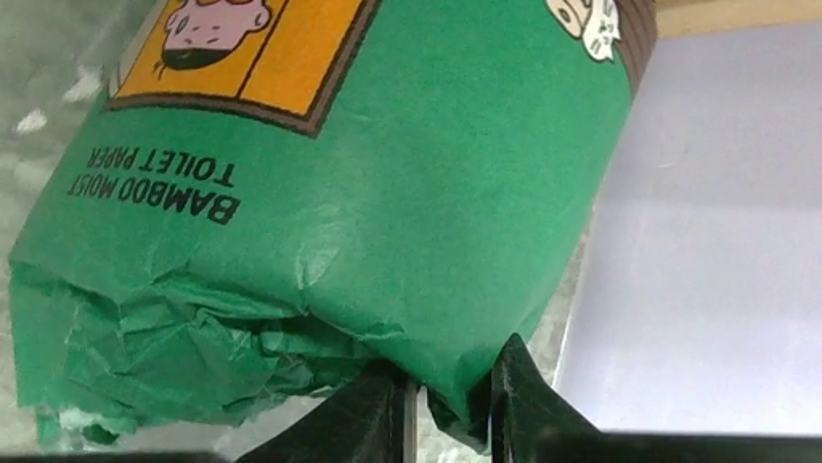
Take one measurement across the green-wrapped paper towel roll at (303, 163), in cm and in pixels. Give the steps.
Physical span ≈ 11.3 cm
Edge pixels: (63, 160), (605, 168)
Span in the image = √((605 − 63)² + (168 − 160)²) = 542 px
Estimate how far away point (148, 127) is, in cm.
11.0
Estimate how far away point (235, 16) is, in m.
0.114
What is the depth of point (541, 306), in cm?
14.3
